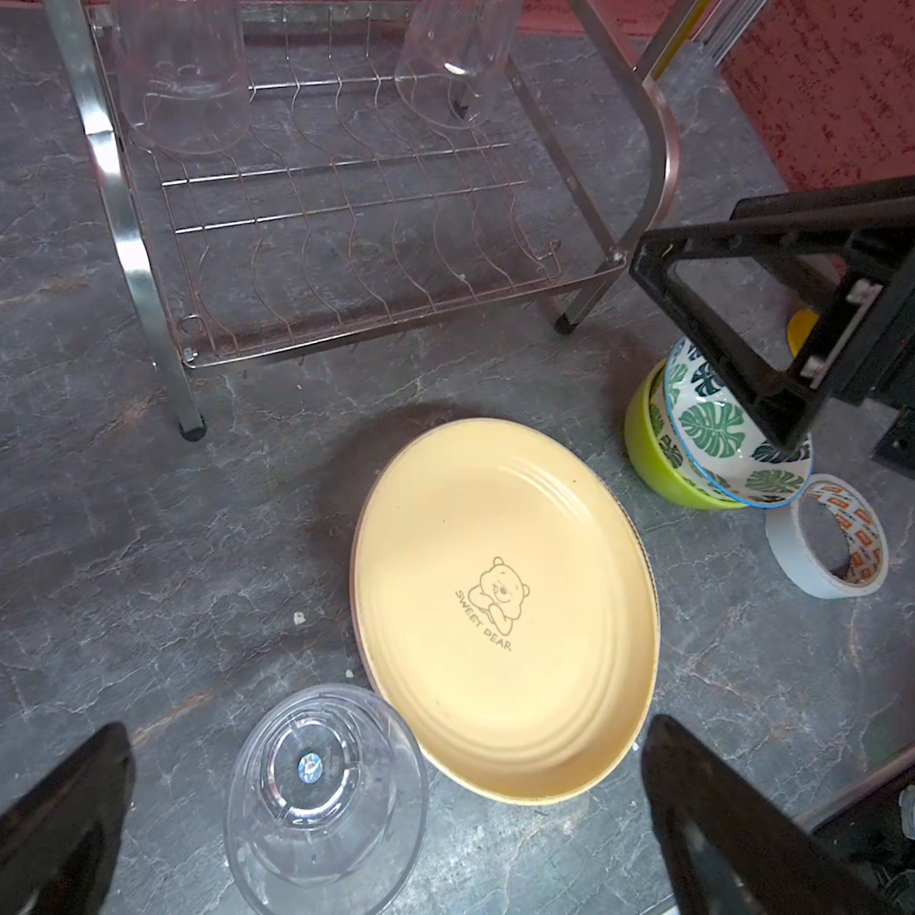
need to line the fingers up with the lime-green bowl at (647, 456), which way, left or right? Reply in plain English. I'm going with right.
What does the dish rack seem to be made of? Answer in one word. Metal
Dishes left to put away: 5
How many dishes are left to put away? There are 5 dishes left to put away.
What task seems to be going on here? The robot seems to be sorting dishes around a drying rack.
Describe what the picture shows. A dark grey surface holds a yellow plate with a bear drawing, a clear upside-down container, stacked bowls, a roll of tape and a metal dish rack with clear cups on it, with black gripper parts at the edges.
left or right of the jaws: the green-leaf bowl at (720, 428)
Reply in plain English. Easy: right.
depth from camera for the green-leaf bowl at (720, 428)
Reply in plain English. Somewhere near 399 mm.
